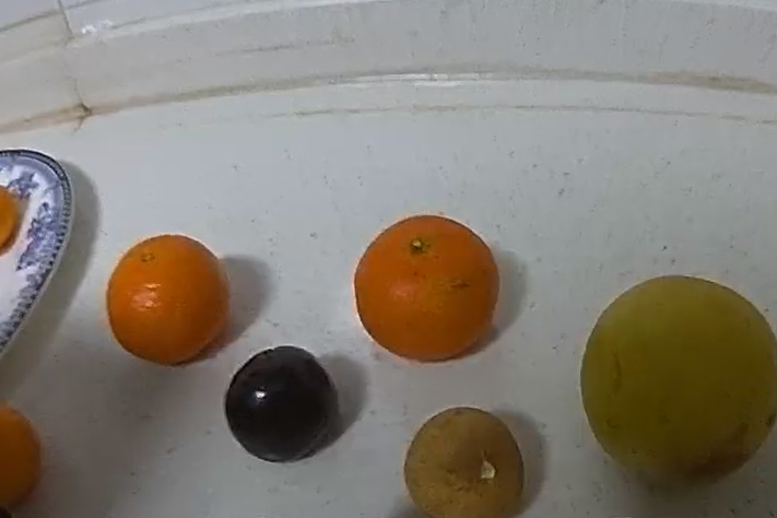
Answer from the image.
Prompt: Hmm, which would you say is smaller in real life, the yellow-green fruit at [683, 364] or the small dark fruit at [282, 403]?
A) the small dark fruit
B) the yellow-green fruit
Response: A)

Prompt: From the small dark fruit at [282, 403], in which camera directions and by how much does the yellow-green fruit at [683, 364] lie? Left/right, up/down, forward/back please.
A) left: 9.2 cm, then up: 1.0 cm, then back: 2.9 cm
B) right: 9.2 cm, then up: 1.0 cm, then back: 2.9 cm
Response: B)

